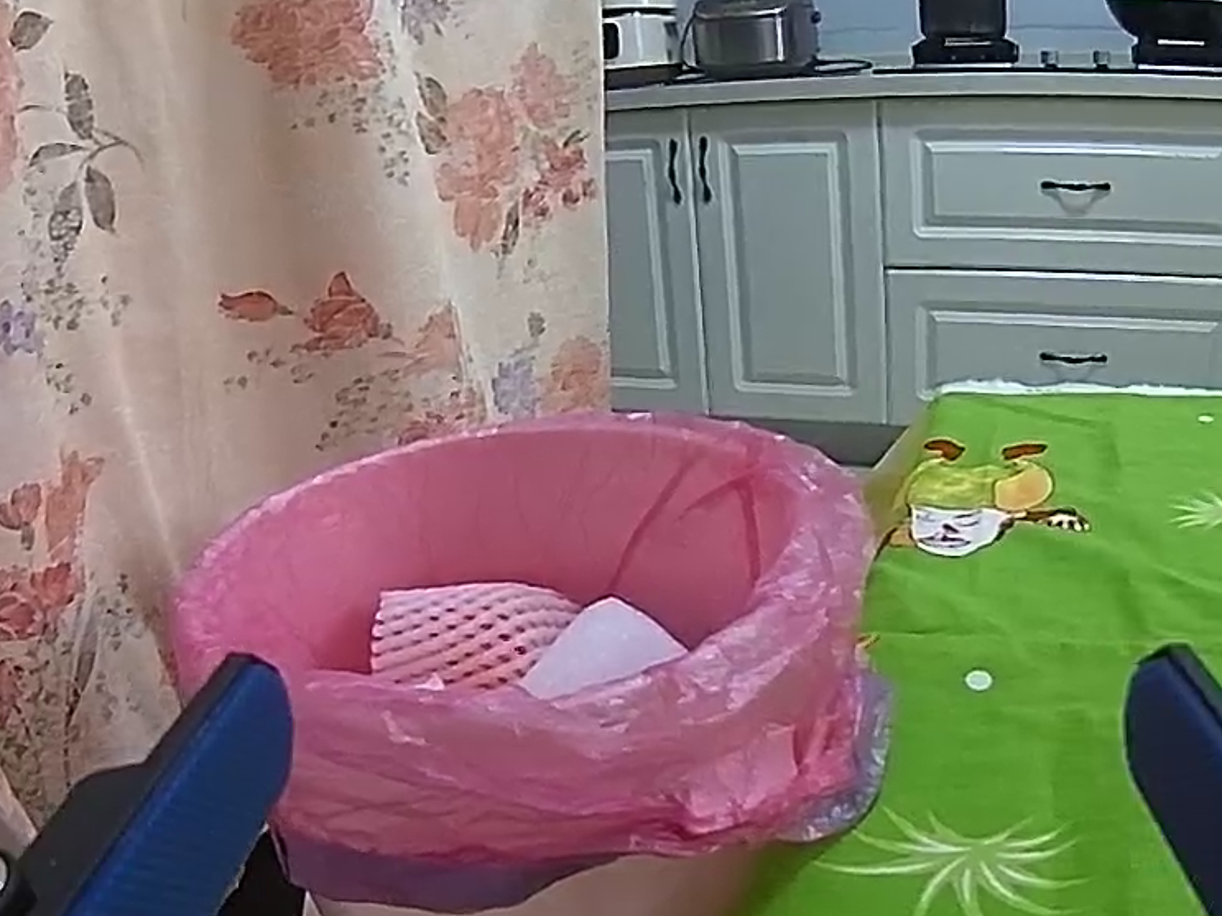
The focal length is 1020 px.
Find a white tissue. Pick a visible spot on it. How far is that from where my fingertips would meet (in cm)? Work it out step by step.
Where the fingertips would meet: at (707, 644), depth ≈ 13.1 cm
White tissue: at (609, 643), depth ≈ 36.5 cm
Ahead = object depth − fingertip depth = 36.5 − 13.1 = 23.4 cm
Right of the fingertips ≈ -3.6 cm
Down from the fingertips ≈ 6.2 cm
Distance = √(ahead² + right² + down²) = √(23.4² + (-3.6)² + 6.2²) = 24.5 cm
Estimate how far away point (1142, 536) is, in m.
0.462
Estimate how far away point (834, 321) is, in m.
1.995
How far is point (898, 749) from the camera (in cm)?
34.1
